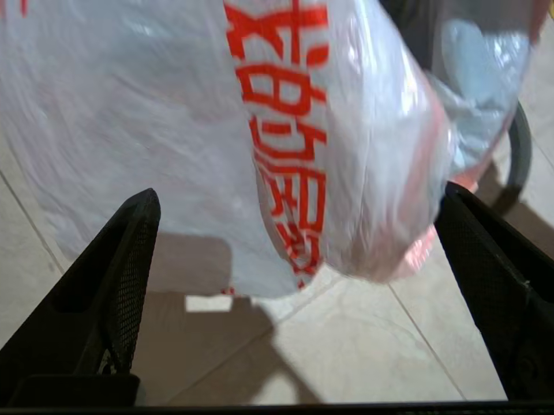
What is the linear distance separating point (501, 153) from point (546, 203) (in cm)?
9.3

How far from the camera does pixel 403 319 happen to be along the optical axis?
0.46m

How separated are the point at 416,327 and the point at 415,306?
0.082ft

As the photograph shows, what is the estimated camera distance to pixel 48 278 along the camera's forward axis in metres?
0.39

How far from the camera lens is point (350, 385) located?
43.9 centimetres

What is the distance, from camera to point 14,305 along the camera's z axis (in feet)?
1.25

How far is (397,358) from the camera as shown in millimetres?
455

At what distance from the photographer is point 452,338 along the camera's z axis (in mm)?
474

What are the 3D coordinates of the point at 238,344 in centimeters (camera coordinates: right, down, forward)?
(-4.5, 15.5, 42.0)

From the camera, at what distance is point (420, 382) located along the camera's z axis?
1.498 feet

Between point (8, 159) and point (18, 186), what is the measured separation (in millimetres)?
33

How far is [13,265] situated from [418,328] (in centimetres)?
47.0

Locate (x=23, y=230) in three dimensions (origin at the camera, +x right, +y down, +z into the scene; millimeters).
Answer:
(-276, 25, 394)

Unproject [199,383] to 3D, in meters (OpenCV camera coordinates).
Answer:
(-0.086, 0.194, 0.406)

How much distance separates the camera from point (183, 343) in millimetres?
409

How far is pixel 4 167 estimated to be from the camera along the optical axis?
40.0 cm

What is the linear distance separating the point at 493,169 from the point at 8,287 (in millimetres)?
612

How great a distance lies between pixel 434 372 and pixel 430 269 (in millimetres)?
125
